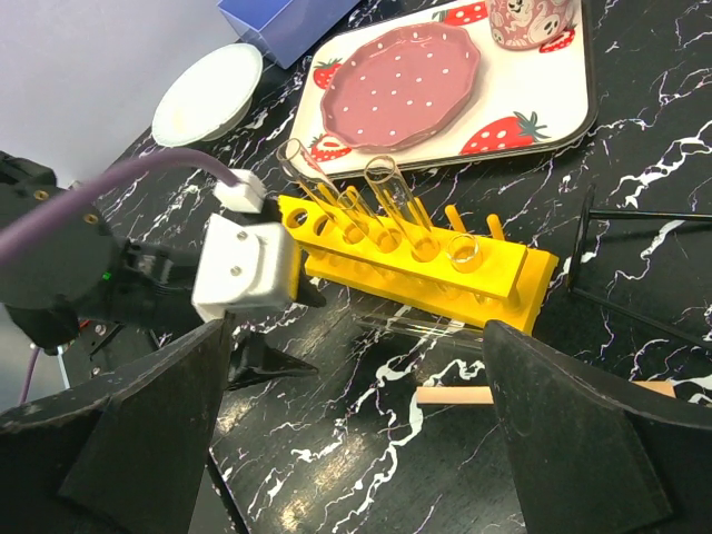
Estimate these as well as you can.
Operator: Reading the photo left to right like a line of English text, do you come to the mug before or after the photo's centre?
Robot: after
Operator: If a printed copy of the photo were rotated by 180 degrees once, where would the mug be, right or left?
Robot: left
